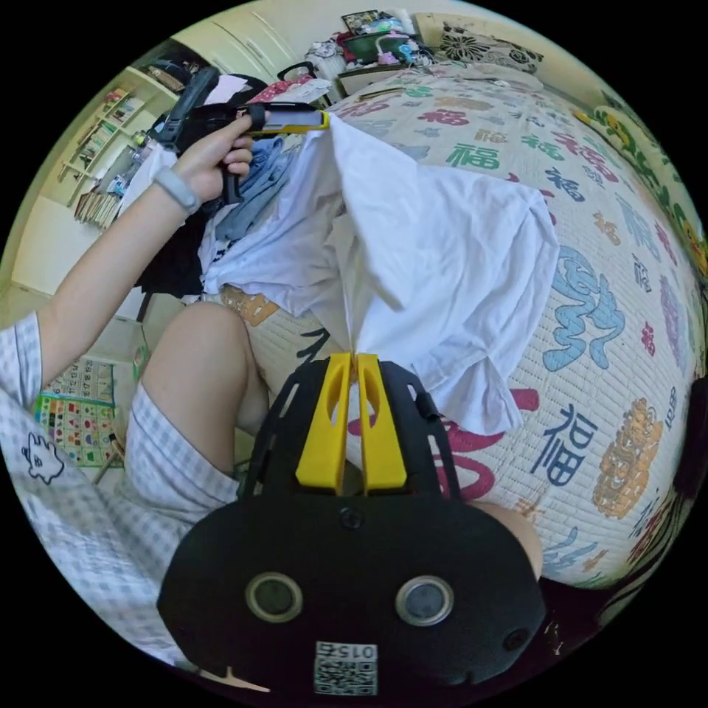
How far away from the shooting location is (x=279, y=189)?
34.1 cm

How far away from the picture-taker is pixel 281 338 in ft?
0.923

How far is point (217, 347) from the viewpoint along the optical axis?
0.246 m

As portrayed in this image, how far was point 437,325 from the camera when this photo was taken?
0.191m

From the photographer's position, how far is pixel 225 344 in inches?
10.12

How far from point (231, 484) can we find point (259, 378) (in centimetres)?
18.0

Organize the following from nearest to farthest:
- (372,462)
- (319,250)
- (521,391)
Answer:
(372,462) → (521,391) → (319,250)

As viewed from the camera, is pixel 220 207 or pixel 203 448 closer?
pixel 203 448

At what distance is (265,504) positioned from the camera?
0.152ft

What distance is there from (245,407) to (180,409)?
5.33 inches

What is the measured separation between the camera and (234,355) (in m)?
0.272

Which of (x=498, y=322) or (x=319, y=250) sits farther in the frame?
(x=319, y=250)

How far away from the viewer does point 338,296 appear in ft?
0.822

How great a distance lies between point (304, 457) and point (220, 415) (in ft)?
0.841

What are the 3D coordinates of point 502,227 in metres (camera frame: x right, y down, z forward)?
(0.170, -0.153, 0.173)

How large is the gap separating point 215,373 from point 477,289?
332 millimetres

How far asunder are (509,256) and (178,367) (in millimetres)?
416

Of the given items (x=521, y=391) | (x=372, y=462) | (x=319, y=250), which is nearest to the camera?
(x=372, y=462)

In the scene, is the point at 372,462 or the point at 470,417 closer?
the point at 372,462

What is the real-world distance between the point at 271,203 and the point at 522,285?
0.470 m

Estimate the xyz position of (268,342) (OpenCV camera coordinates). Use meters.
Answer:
(-0.130, -0.027, 0.293)

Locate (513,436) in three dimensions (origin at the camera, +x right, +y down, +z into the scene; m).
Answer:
(0.165, 0.079, 0.171)

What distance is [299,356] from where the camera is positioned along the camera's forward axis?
0.267 meters
